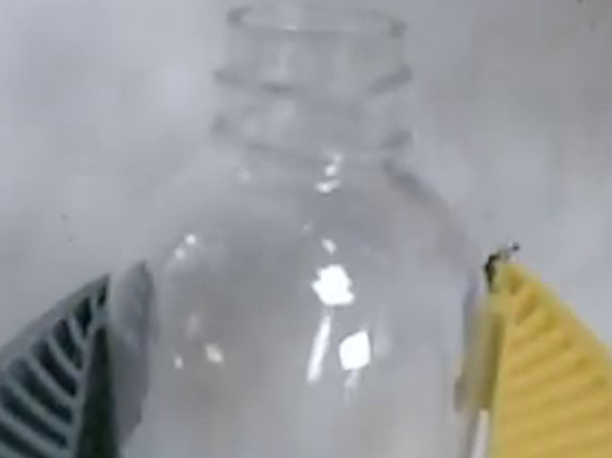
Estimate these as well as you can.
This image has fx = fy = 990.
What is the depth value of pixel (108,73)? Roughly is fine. 16 centimeters.
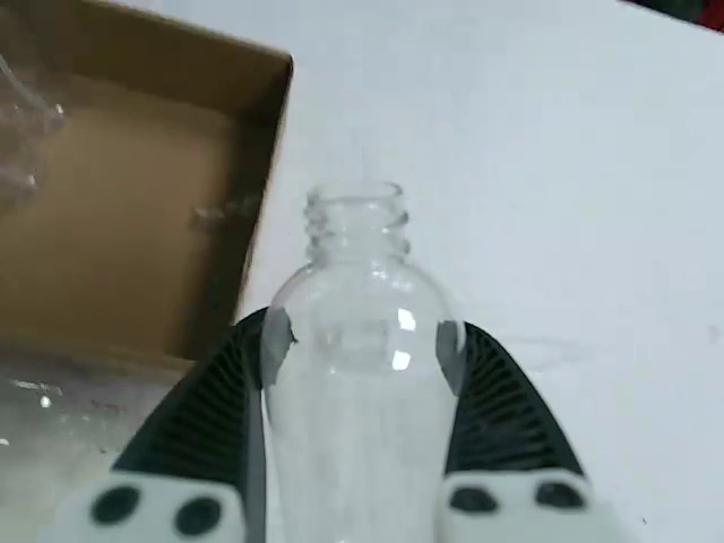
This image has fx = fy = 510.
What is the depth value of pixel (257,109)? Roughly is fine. 27 centimeters.
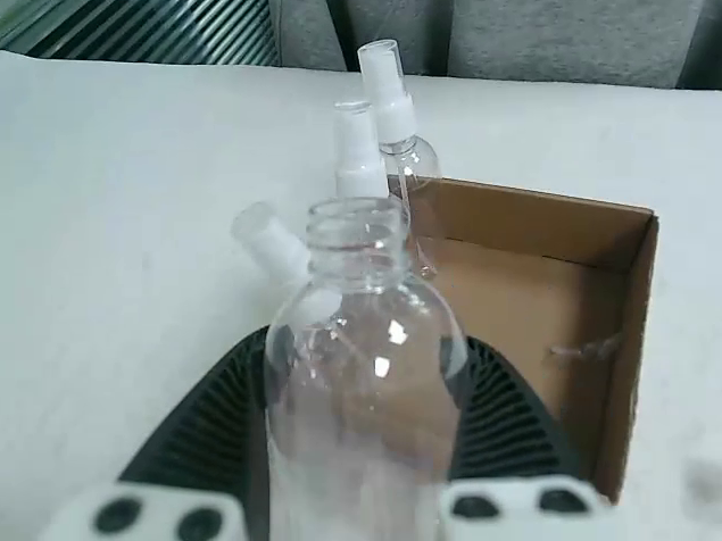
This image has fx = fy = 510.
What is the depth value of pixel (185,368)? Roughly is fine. 31 centimeters.
